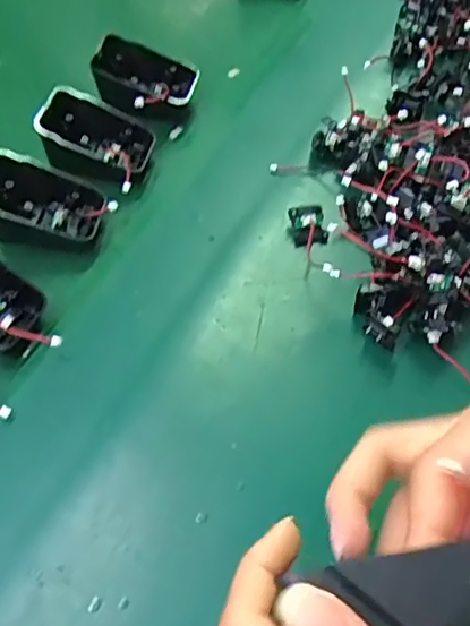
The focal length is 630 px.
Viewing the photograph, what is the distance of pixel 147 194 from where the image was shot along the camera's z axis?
0.43 m

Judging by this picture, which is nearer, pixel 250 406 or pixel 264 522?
pixel 264 522

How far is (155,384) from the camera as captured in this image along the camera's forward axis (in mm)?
337

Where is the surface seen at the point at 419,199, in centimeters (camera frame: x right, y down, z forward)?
(11.0, -6.7, 37.3)

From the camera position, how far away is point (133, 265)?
15.48 inches

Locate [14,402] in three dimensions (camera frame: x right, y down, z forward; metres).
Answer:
(-0.113, 0.046, 0.332)

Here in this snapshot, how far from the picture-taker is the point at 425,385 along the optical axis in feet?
1.10

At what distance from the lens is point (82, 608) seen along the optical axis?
27.4 centimetres

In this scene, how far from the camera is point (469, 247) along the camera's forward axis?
36.0 cm

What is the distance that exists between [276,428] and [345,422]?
0.121ft

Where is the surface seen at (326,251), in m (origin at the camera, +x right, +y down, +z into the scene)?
(0.057, -0.038, 0.393)

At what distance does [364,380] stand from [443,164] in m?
0.14

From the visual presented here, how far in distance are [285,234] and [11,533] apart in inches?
8.82

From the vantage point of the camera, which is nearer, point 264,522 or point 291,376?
point 264,522

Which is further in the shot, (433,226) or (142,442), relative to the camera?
(433,226)

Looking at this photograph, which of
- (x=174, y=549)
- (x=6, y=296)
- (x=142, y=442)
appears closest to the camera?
(x=174, y=549)

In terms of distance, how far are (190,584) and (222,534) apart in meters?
0.03

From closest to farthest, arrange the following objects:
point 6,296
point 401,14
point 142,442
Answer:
point 142,442 → point 6,296 → point 401,14

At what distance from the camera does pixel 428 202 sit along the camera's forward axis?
0.37m

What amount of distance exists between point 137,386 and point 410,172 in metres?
0.21

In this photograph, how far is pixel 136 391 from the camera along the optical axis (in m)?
0.34

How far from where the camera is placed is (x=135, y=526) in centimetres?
29.4

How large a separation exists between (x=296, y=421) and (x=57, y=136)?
0.23 m
